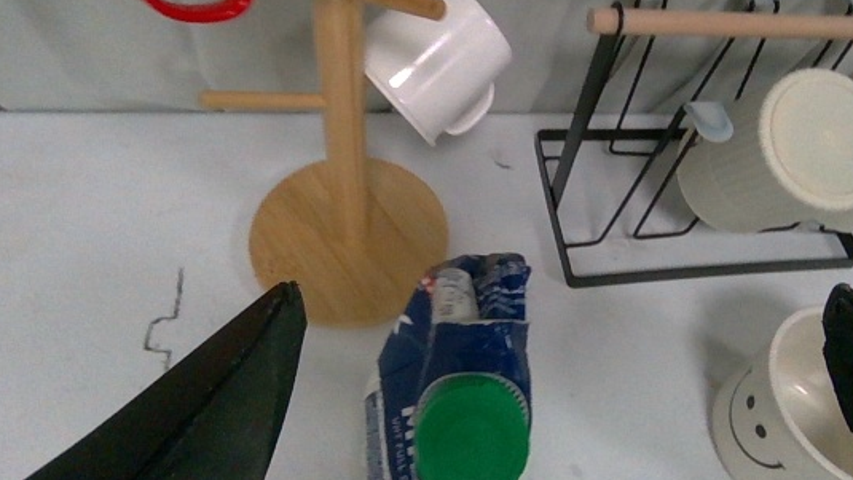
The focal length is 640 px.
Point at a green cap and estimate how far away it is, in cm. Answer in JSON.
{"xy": [471, 417], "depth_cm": 16.2}
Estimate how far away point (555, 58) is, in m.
0.450
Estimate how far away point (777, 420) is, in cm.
30.0
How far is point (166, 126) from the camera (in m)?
0.461
